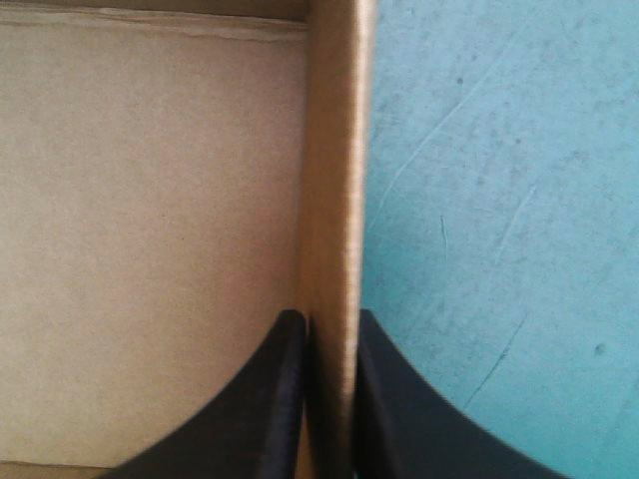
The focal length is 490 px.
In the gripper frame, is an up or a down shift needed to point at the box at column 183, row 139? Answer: Up
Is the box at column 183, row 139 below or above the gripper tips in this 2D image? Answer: Above
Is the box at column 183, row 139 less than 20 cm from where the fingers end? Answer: Yes
